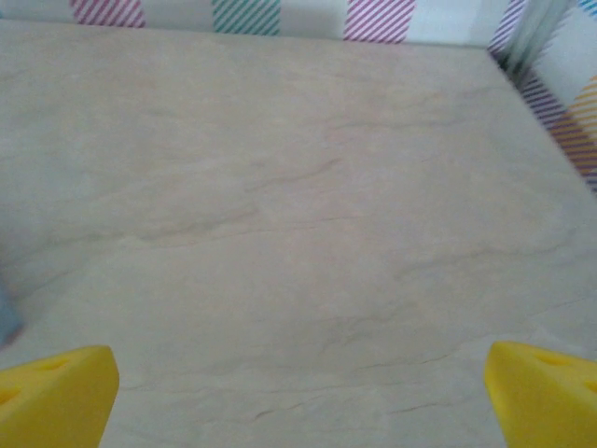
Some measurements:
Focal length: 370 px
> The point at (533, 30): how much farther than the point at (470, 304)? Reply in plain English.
Looks like 0.236 metres.
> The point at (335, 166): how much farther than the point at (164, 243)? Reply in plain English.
Looks like 0.067 metres.
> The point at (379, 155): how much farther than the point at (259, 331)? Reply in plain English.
Looks like 0.119 metres.
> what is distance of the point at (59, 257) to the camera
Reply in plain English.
About 0.254 metres from the camera.
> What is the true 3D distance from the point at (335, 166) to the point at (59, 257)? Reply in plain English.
~0.230 metres
